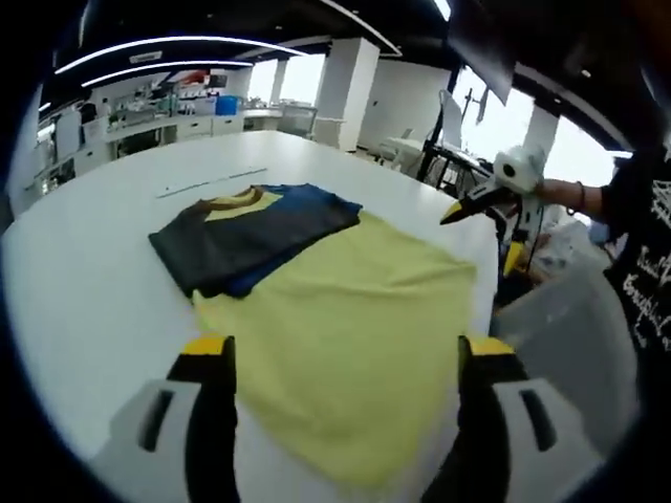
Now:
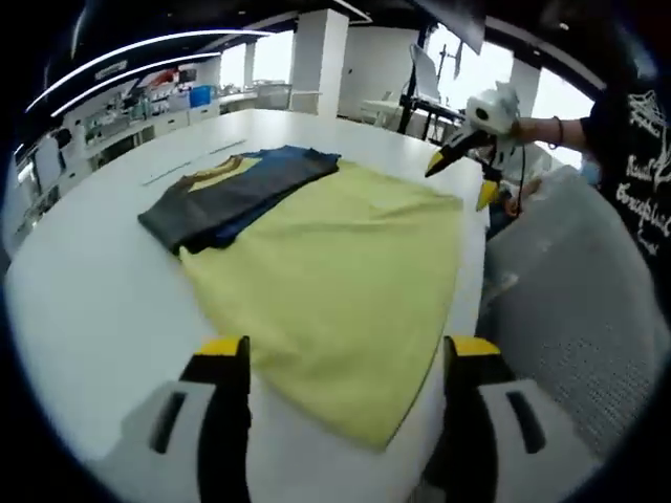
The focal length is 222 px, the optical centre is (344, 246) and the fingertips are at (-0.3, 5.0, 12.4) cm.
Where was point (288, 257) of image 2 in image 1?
[303, 321]
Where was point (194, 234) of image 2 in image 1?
[209, 279]
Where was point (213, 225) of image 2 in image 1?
[229, 273]
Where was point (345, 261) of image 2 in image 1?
[358, 331]
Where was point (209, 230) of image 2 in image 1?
[225, 277]
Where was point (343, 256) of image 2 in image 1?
[356, 325]
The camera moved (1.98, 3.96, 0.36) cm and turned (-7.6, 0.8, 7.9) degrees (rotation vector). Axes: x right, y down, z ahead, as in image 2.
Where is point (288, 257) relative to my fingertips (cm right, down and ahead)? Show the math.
Same point in image 1: (303, 321)
Lens distortion: too large to triangulate
Estimated depth: about 20.9 cm
Right of the camera = (x - centre x) * depth / focal length = (288 - 344) * 20.9 / 222 = -5.3 cm
Down from the camera = (y - centre y) * depth / focal length = (257 - 246) * 20.9 / 222 = 1.0 cm
Offset = (right, down, depth) - fingertips = (-5.3, 1.0, 20.9) - (-0.3, 5.0, 12.4) = (-5.0, -4.0, 8.5) cm
Between the fingers? no
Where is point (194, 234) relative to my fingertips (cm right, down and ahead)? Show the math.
Same point in image 1: (209, 279)
Lens distortion: too large to triangulate
Estimated depth: about 20.3 cm
Right of the camera: about -16.5 cm
Down from the camera: about -1.4 cm
Offset = (right, down, depth) - fingertips = (-16.5, -1.4, 20.3) - (-0.3, 5.0, 12.4) = (-16.2, -6.4, 7.9) cm
Between the fingers? no
